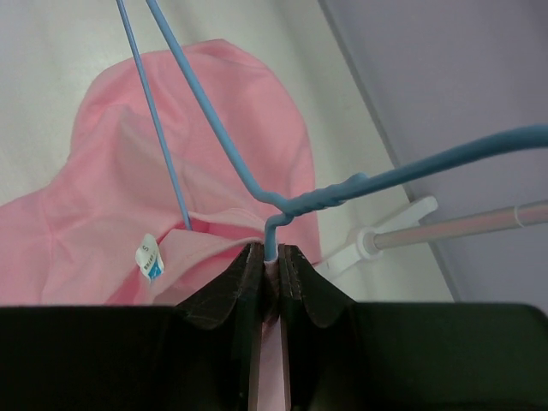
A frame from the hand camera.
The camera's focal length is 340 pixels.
So is point (370, 271) further from the camera than 40 centimeters, would you say?
Yep.
What's the camera's distance to point (372, 272), in centimetres?
56.2 centimeters.
Tell me if point (70, 271) is nearer to the camera than 20 centimeters.
Nope.
how far is point (398, 348) from point (285, 116) in real life
Answer in centimetres.
51.3 centimeters.
distance camera point (19, 79)
Answer in centimetres.
37.7 centimeters.
Along the viewing direction, how far away is point (285, 116), in centimetres?
52.1 centimeters.
